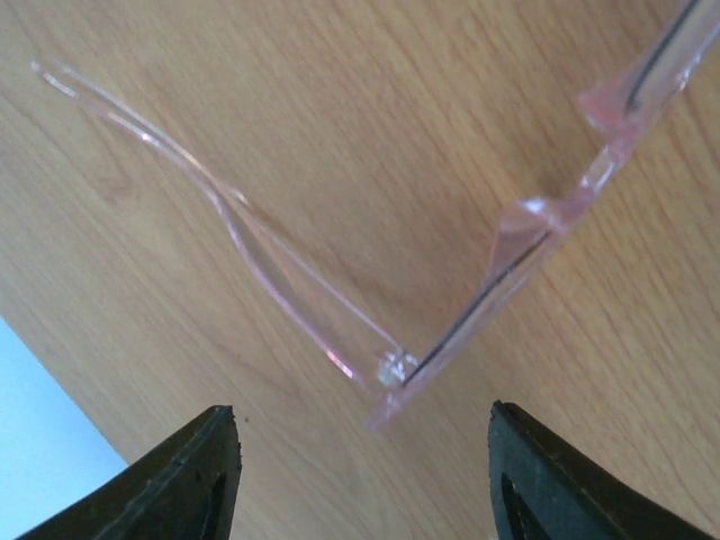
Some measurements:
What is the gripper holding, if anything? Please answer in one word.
Nothing
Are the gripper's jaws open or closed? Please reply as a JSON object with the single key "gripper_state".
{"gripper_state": "open"}
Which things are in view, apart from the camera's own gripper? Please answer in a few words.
Clear pinkish eyeglasses, wood-grain surface, pale blue area
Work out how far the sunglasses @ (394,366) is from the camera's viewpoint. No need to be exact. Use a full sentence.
Looking through the camera, the sunglasses @ (394,366) is about 6 inches away.
